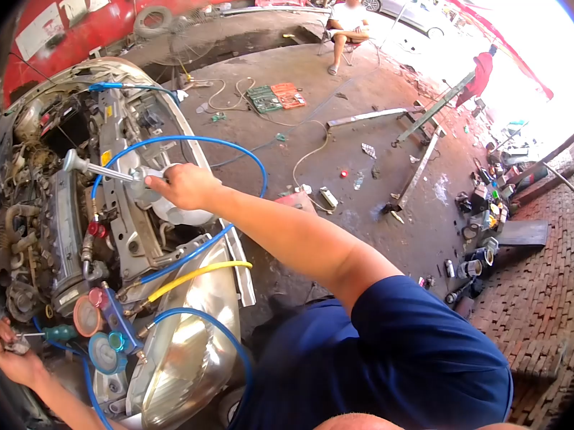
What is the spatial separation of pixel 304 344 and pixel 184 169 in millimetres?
384

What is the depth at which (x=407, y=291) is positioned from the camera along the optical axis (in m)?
0.229

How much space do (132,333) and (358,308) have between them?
36.5 centimetres

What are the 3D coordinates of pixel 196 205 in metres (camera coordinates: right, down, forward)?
(-0.154, -0.017, 0.354)

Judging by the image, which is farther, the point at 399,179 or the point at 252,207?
the point at 399,179

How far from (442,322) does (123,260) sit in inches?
21.04

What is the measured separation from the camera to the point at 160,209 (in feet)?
1.501

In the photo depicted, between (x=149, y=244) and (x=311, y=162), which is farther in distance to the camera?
(x=311, y=162)

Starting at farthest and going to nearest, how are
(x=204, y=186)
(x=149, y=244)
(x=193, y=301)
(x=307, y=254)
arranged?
1. (x=193, y=301)
2. (x=149, y=244)
3. (x=204, y=186)
4. (x=307, y=254)

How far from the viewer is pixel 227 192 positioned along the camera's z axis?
0.354m

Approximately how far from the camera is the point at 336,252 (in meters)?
0.303

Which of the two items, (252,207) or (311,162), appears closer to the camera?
(252,207)

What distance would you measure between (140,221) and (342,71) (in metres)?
2.944

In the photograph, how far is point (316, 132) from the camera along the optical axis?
1882mm

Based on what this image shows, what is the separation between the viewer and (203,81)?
6.682ft

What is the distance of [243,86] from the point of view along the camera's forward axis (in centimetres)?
206.3

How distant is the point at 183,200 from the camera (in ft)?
1.149

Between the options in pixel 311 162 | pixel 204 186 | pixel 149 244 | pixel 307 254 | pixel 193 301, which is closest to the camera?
pixel 307 254

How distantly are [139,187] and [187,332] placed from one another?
0.298 meters

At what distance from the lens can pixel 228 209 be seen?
345mm

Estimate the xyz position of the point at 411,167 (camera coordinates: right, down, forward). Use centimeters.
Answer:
(135.4, -51.9, 208.6)

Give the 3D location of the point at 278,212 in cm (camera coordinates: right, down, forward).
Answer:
(-1.3, -0.3, 33.4)

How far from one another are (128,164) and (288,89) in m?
2.033
